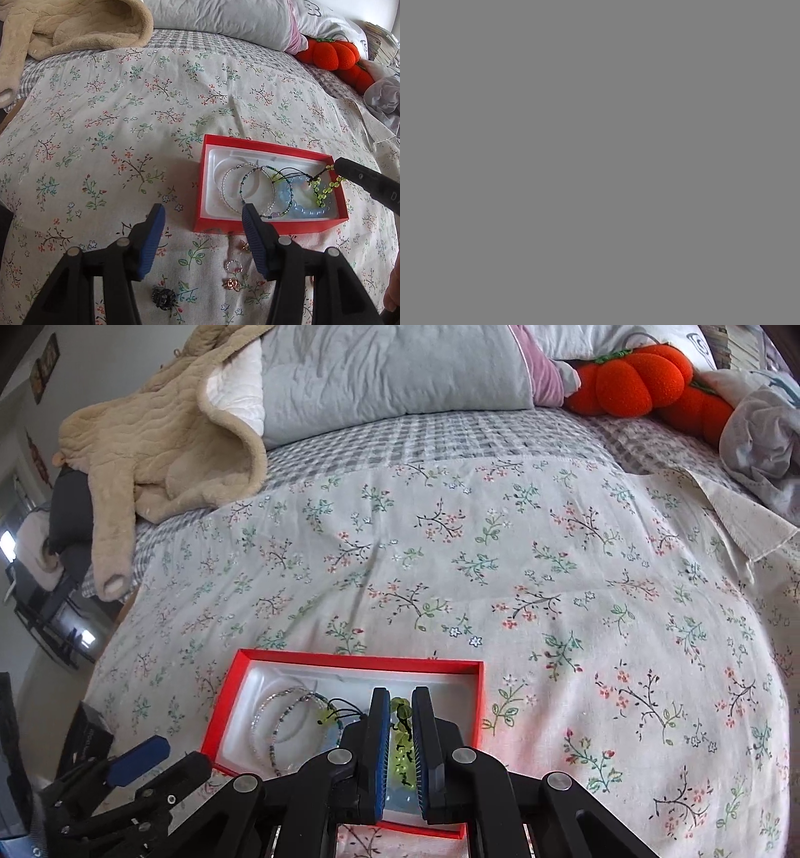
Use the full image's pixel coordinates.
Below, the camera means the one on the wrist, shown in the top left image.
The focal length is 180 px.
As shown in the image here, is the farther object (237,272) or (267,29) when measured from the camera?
(267,29)

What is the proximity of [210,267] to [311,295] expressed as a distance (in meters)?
0.139

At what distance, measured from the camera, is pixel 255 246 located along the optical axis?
84mm

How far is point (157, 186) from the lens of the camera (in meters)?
0.198

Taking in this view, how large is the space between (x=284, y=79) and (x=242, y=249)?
0.386 m

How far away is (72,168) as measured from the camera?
19.3cm

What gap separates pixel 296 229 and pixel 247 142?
0.114m

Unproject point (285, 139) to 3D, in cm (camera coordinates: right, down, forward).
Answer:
(14.3, -4.0, 27.0)

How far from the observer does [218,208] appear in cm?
16.1

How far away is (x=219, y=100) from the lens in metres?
0.329

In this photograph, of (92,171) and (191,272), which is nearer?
(191,272)

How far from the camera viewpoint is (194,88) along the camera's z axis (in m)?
0.332

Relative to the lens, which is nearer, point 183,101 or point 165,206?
point 165,206

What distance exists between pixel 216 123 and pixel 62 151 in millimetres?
244

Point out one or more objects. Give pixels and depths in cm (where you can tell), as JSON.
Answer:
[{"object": "pale blue bead bracelet", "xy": [309, 212]}, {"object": "beige fleece garment", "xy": [66, 21]}, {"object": "yellow-green bead bracelet", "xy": [323, 190]}, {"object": "red jewelry box", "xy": [296, 227], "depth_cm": 15.6}, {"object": "dark brooch", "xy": [164, 298], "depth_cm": 12.6}]

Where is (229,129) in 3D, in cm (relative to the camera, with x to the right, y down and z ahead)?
(4.4, -5.2, 26.5)

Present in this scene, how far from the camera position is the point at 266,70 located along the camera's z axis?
0.360m

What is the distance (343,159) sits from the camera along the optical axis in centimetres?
13.6
